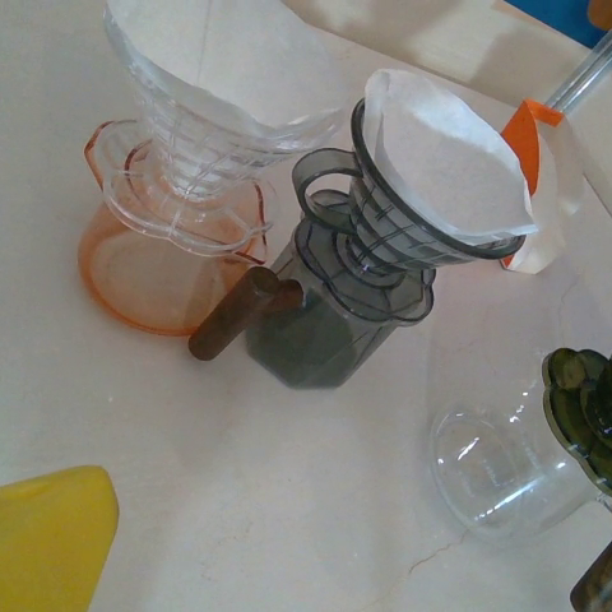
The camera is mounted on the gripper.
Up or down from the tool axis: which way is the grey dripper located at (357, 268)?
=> It's down.
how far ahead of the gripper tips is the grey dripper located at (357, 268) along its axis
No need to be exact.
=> About 193 mm.
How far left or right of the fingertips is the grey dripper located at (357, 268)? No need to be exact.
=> Should be 3 mm left.
